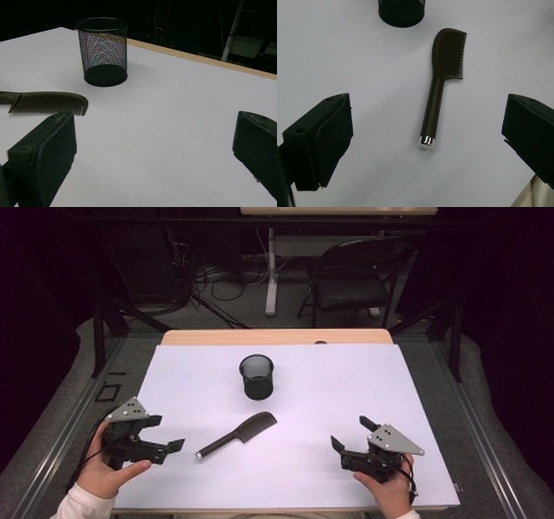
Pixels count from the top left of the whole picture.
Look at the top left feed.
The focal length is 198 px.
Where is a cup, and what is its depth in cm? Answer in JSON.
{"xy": [101, 50], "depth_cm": 31.0}
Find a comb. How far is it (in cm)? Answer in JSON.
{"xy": [32, 102], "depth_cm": 29.3}
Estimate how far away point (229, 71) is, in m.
0.412
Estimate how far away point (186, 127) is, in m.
0.269
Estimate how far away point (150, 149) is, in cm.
23.6
